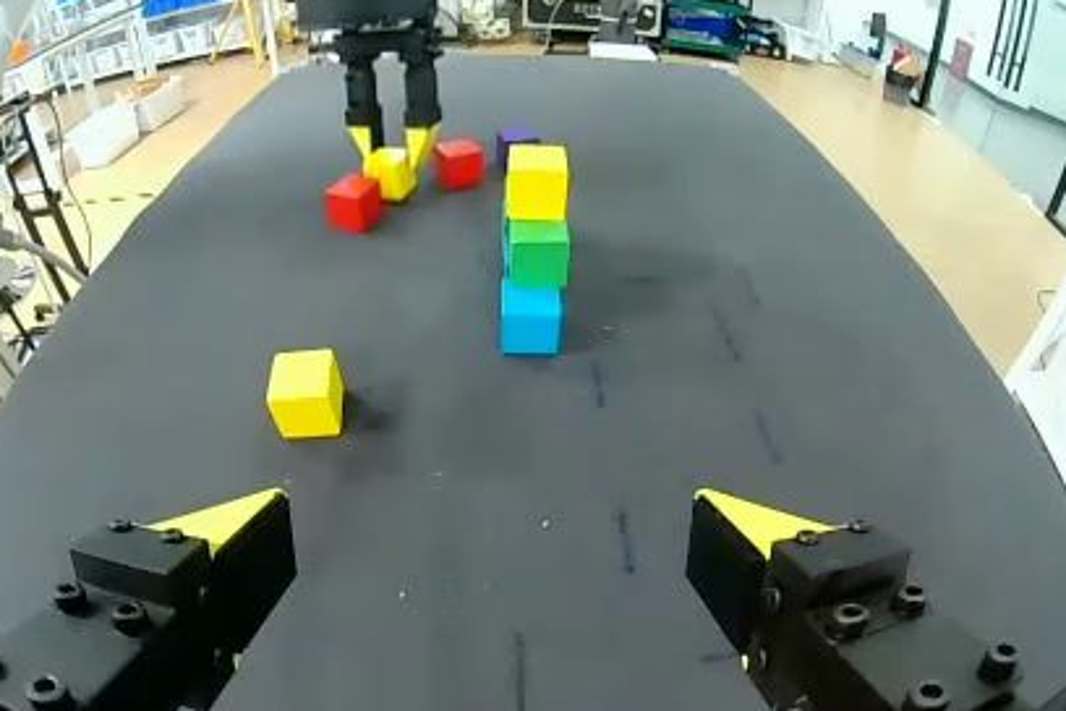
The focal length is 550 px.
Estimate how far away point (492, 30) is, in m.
3.554
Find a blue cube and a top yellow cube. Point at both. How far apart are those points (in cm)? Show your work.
Blue cube: pixel (531, 312), depth ≈ 28.1 cm
Top yellow cube: pixel (536, 168), depth ≈ 27.1 cm
Offset in the image plane ≈ 7.2 cm
Depth offset = 28.1 - 27.1 = 1.0 cm
Straight-line distance = √(offset in the image plane² + depth offset²) = √(7.2² + 1.0²) = 7.3 cm
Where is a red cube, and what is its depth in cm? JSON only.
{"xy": [351, 199], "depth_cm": 37.4}
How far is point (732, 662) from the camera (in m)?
0.168
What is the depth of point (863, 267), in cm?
36.3
